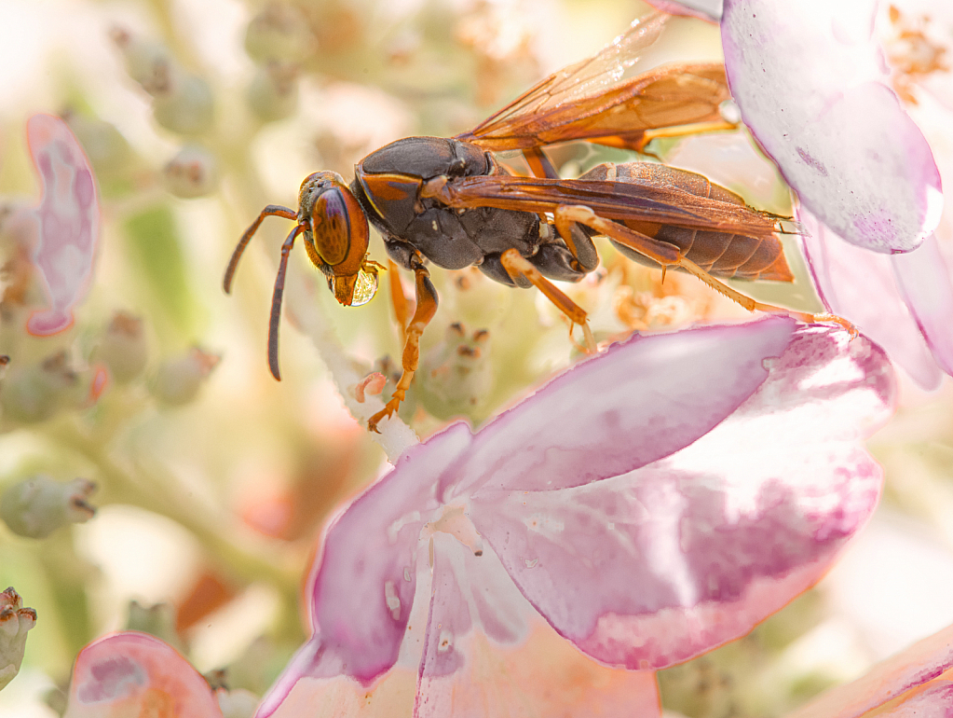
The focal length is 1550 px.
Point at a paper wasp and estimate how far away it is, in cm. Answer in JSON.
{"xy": [543, 204], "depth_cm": 6.6}
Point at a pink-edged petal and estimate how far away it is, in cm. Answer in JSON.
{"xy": [705, 516], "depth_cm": 5.4}
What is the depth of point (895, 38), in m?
0.071
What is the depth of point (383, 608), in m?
0.052
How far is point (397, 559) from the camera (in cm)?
5.2
